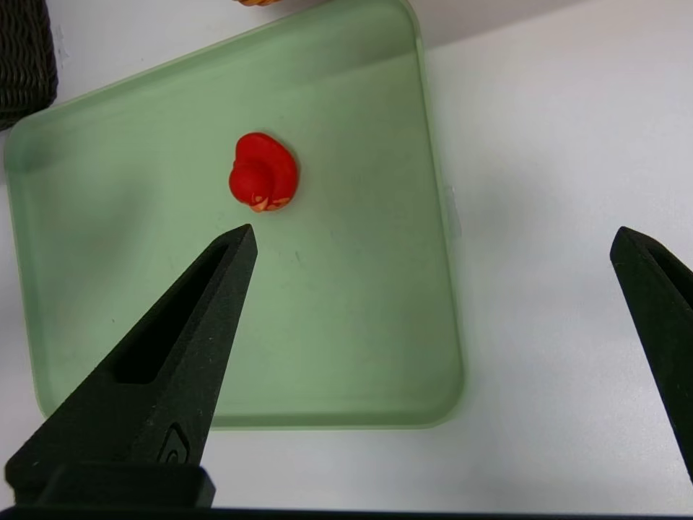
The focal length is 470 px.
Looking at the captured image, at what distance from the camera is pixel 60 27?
425 mm

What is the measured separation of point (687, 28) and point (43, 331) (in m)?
0.53

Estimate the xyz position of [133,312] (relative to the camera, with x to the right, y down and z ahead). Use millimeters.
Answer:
(-171, 42, 395)

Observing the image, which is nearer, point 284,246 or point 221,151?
point 284,246

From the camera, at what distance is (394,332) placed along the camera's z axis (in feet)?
0.97

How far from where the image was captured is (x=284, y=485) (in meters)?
0.34

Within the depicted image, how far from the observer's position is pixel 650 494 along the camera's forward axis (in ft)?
0.77

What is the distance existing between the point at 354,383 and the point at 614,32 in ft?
0.85

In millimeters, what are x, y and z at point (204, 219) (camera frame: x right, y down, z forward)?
(-104, -30, 360)

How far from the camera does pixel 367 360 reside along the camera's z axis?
12.02 inches

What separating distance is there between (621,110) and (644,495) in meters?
0.21

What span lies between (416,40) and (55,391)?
419mm

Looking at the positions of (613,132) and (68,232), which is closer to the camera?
(613,132)

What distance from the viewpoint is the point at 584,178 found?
24.7cm

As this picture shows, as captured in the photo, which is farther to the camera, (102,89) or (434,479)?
(102,89)

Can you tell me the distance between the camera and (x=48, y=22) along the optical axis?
43.0 cm

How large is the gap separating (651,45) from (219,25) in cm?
28.7

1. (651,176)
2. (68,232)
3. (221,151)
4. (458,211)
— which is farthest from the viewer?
(68,232)

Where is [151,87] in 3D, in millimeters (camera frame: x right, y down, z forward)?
(-151, -134, 381)

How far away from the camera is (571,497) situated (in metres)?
0.25

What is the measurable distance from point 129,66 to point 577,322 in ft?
1.26

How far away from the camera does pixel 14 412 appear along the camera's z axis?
46.6cm

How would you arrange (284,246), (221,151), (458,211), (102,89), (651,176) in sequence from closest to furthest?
(651,176), (458,211), (284,246), (221,151), (102,89)
